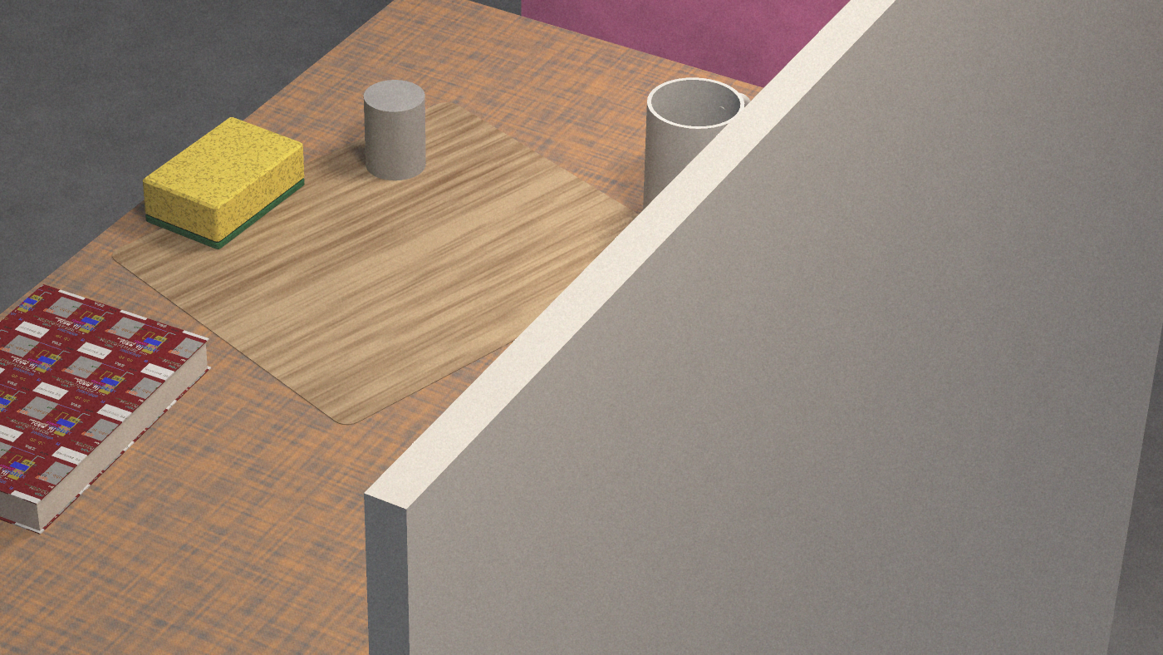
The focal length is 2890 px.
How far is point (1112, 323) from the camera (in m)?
2.143
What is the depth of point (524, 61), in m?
2.386
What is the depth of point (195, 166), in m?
2.174
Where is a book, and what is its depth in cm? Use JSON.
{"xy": [80, 396], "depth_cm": 196.3}
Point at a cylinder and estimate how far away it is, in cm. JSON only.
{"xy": [395, 130], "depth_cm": 220.8}
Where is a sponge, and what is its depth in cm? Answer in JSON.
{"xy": [223, 183], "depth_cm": 215.7}
